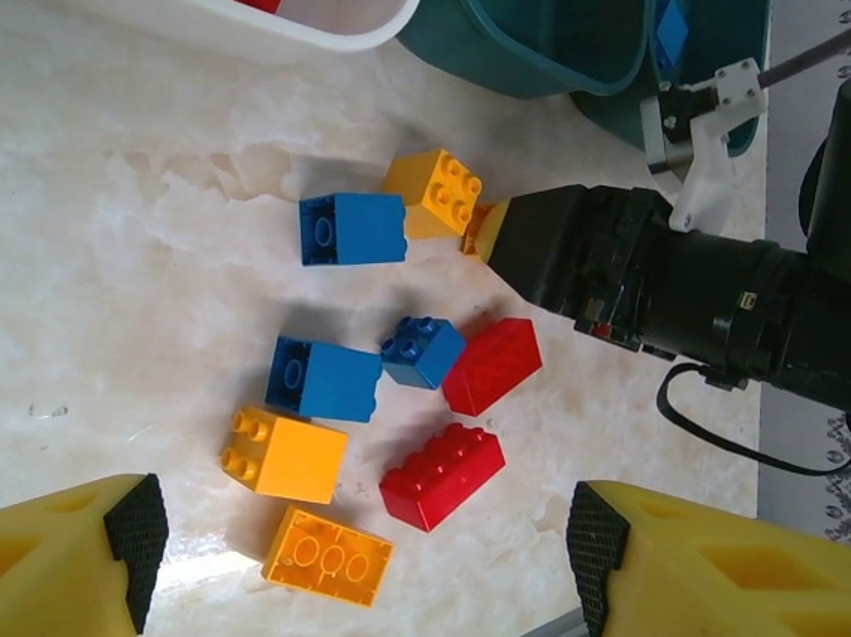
If the camera were centred on the orange-yellow brick @ 323,557 and should pan to centre the red lego @ 459,458, which pan direction would be an error, left or right? left
Poking the red lego @ 459,458 so it drifts away from the orange-yellow brick @ 323,557: left or right side, as the camera sees it? left
